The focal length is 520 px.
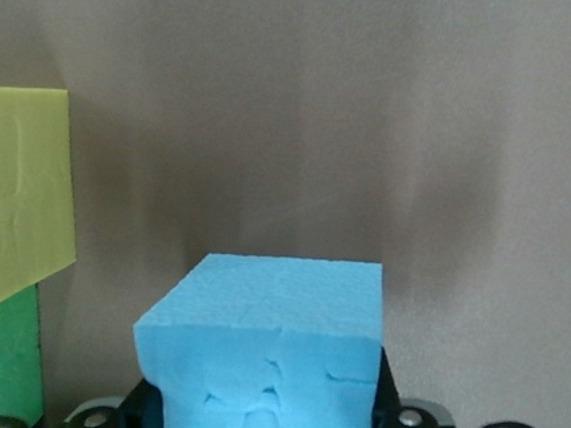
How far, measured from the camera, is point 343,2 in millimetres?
157

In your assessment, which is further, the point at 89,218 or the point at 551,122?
the point at 89,218

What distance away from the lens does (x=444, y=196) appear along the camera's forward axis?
0.540 feet

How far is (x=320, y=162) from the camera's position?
0.552 ft

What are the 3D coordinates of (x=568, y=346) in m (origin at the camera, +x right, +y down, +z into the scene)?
(0.093, 0.043, 0.168)

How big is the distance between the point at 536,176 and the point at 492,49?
0.042 meters

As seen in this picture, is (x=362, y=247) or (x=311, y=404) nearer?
(x=311, y=404)

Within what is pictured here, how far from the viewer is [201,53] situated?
167 mm

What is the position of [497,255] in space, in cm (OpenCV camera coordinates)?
(6.8, 1.3, 16.6)

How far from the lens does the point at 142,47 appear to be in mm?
170

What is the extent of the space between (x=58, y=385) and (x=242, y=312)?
0.354 ft

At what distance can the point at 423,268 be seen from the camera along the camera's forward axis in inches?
6.70

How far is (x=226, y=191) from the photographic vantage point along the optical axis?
0.574 feet

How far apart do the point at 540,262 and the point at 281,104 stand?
9.7cm

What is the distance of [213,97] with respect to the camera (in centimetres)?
16.9

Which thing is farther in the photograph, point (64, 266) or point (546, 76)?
point (64, 266)

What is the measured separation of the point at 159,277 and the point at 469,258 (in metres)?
0.105

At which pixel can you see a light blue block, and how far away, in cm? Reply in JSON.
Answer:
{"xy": [261, 382], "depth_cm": 12.7}
